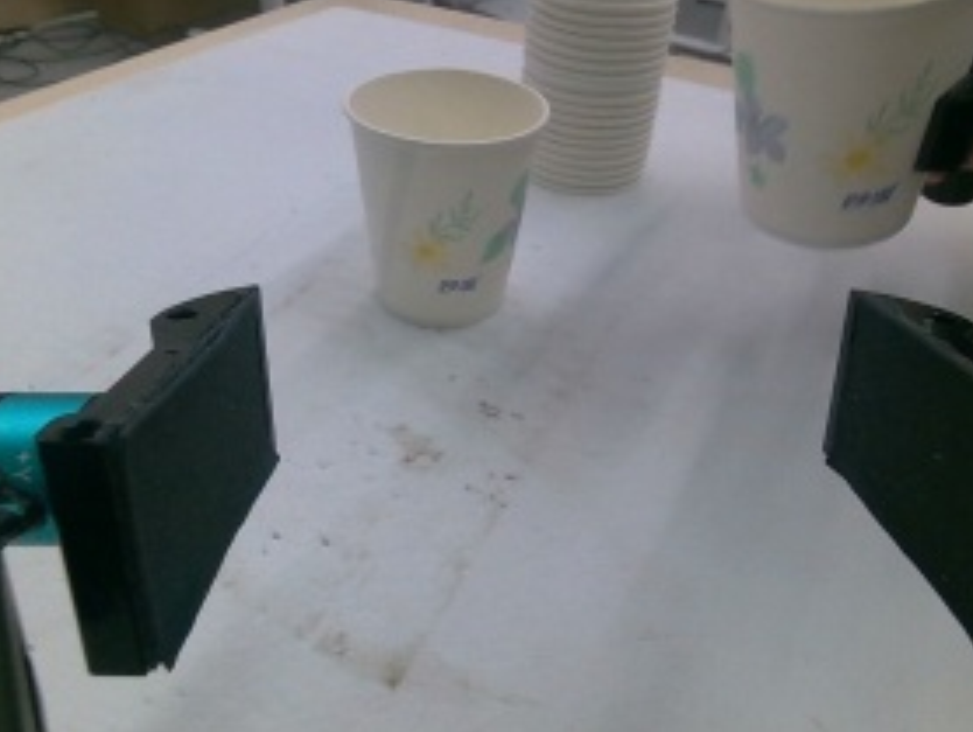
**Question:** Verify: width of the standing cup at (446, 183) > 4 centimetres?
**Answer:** yes

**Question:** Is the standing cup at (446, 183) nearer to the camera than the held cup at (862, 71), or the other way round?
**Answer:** the held cup

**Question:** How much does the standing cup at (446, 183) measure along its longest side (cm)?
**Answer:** 10.2 centimetres

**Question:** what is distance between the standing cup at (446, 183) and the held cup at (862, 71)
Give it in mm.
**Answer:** 125 millimetres

